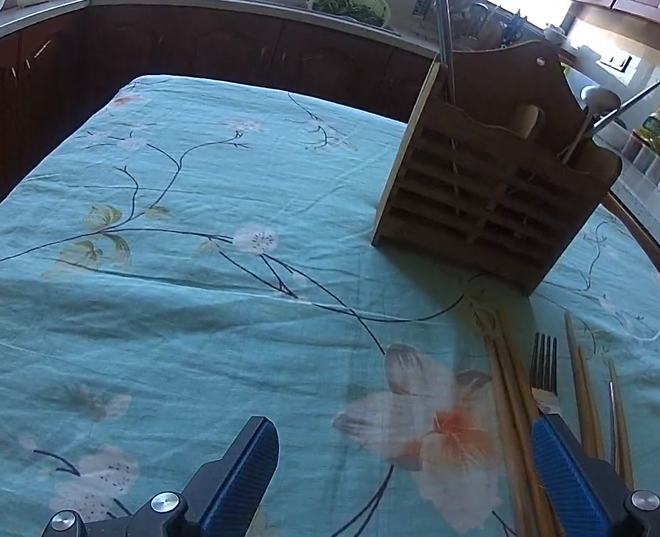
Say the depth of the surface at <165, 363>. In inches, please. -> 7.3 inches
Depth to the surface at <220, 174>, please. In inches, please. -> 12.8 inches
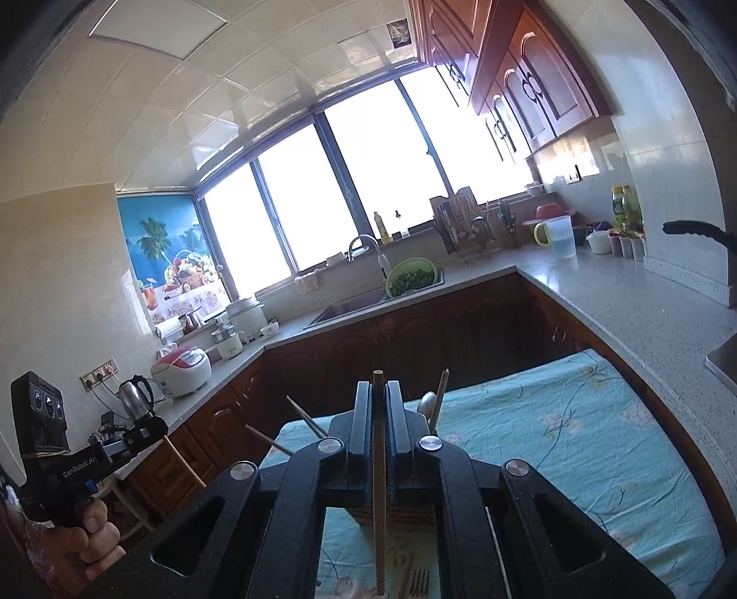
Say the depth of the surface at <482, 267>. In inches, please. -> 51.1 inches
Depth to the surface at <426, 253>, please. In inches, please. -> 67.4 inches
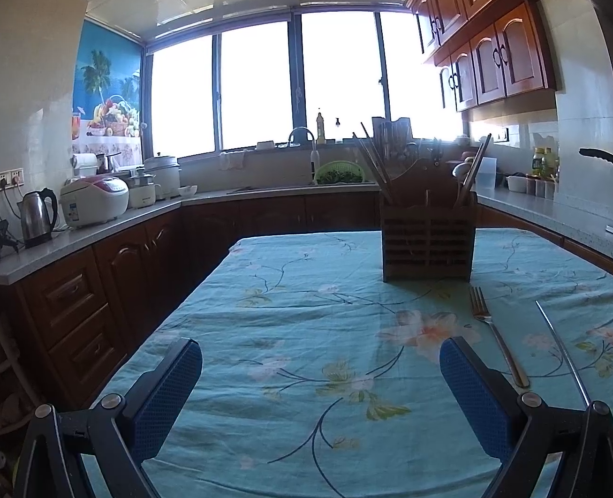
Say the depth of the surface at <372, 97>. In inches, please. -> 75.2 inches
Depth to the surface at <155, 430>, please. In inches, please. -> 2.5 inches
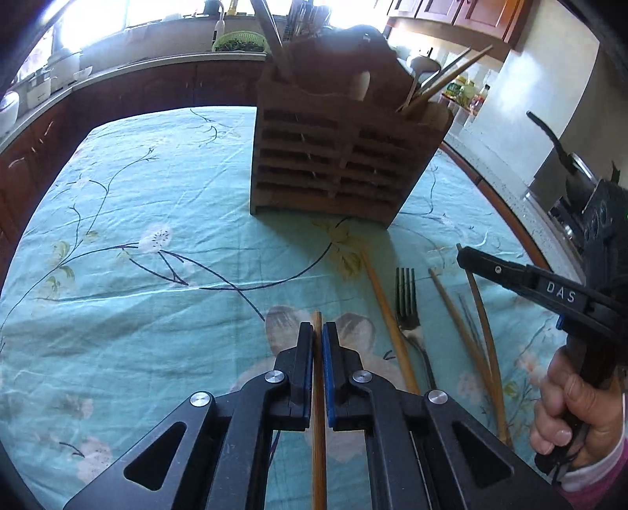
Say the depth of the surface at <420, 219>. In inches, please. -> 11.1 inches
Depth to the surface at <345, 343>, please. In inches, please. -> 6.5 inches
